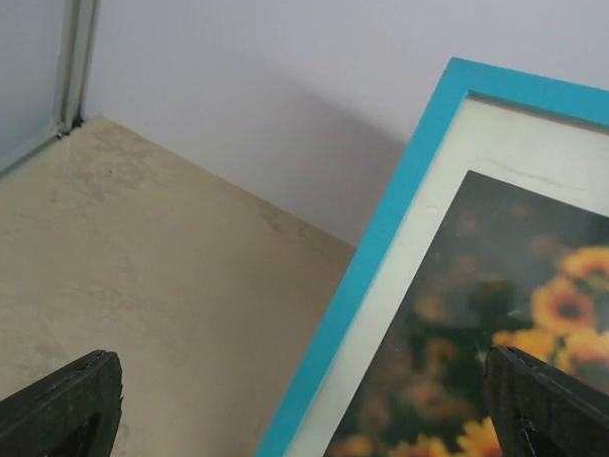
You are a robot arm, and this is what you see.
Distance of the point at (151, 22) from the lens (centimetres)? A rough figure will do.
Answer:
52
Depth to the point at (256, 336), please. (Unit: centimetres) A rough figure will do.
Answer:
48
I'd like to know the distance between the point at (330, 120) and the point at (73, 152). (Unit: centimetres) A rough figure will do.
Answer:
36
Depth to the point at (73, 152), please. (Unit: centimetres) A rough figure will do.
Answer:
54
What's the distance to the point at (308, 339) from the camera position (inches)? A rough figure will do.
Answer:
20
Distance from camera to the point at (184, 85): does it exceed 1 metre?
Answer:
No.
